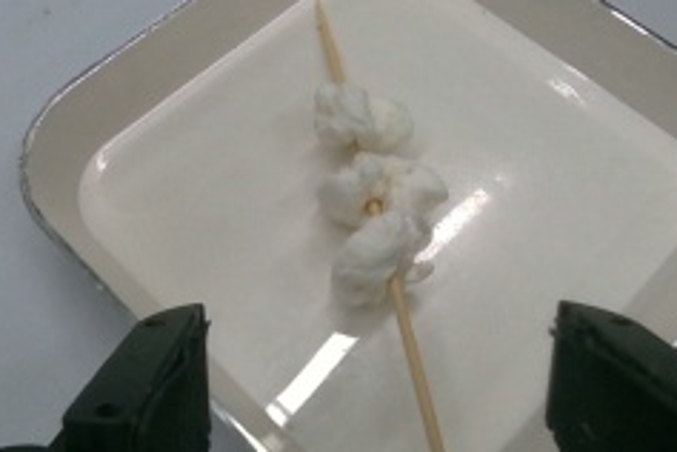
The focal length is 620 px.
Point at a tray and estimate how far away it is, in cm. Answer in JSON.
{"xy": [609, 161], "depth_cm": 17.0}
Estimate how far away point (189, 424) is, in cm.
8.5
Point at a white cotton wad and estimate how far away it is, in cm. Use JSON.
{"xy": [361, 121], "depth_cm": 16.5}
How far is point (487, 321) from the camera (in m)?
0.15
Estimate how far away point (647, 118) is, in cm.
17.5
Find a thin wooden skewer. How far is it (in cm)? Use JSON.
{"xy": [375, 204], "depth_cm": 15.3}
